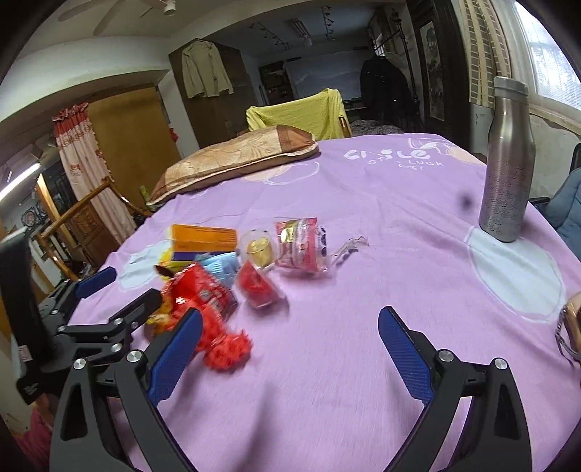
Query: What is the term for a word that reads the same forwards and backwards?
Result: A palindrome
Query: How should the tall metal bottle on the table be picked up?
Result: Grasp it firmly around its body and keep it upright in case it contains liquid.
Query: Please report the distance between the lens and the red snack bag at pixel (203,294). Give it in inches.
Result: 8.2
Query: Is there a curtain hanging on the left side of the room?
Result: Yes, a patterned curtain hangs on the left side of the room.
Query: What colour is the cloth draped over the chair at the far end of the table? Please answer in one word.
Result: Yellow
